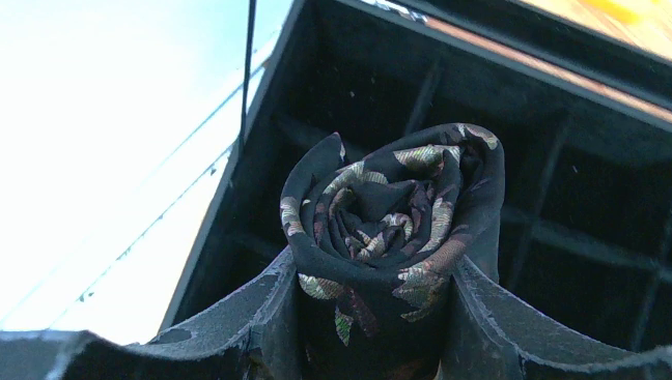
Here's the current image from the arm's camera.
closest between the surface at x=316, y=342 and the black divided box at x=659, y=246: the surface at x=316, y=342
